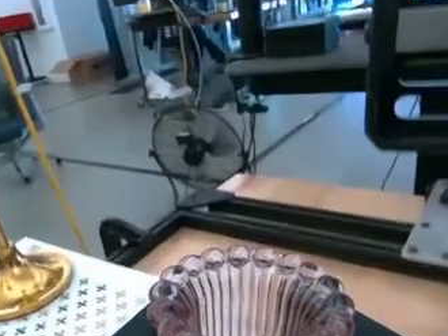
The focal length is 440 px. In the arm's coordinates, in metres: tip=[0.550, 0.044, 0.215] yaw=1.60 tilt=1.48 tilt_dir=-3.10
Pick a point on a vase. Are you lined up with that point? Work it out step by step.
Vase: at (249, 309)
Where the gripper would land if lowered straight down: (234, 307)
Offset right in the picture ≈ 0.004 m
Offset up in the picture ≈ -0.004 m
Picture right, in the arm's axes = (cos(yaw), sin(yaw)) = (cos(1.60), sin(1.60)) = (-0.029, 1.000)
Picture up, in the arm's axes = (-sin(yaw), cos(yaw)) = (-1.000, -0.029)
Move = offset right × picture right + offset up × picture up = 0.004 × (-0.029, 1.000) + (-0.004) × (-1.000, -0.029) = (0.004, 0.004) m
Target = tip + move = (0.550, 0.044) + (0.004, 0.004) = (0.554, 0.048) m
Distance to move = √(0.004² + 0.004²) = 0.006 m
Lined up (within 0.02 m)? 0.006 < 0.02, so yes
